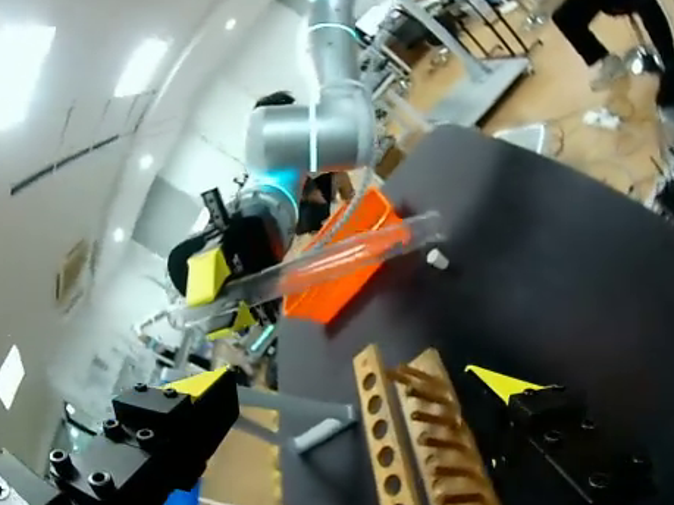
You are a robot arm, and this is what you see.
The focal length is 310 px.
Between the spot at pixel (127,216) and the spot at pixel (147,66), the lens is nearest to the spot at pixel (147,66).
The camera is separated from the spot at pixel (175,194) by seventeen feet.
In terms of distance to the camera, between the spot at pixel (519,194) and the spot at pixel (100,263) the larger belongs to the spot at pixel (100,263).
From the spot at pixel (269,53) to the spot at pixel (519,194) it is seventeen feet.
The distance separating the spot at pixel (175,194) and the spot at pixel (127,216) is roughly four feet.
